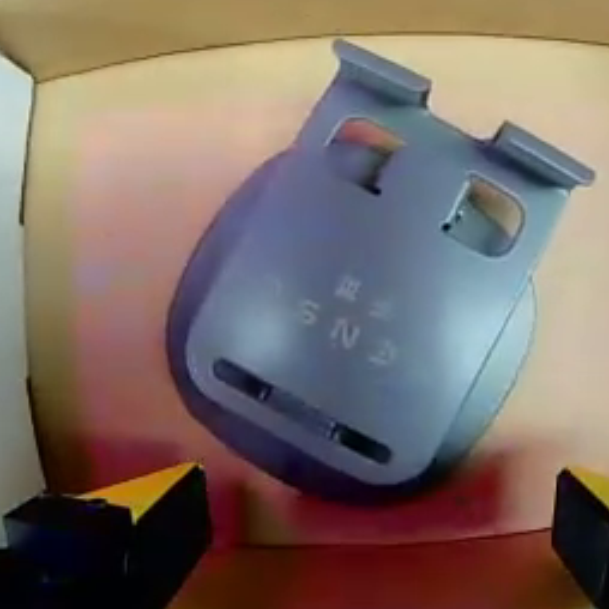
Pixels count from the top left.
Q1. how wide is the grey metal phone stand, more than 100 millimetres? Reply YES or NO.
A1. NO

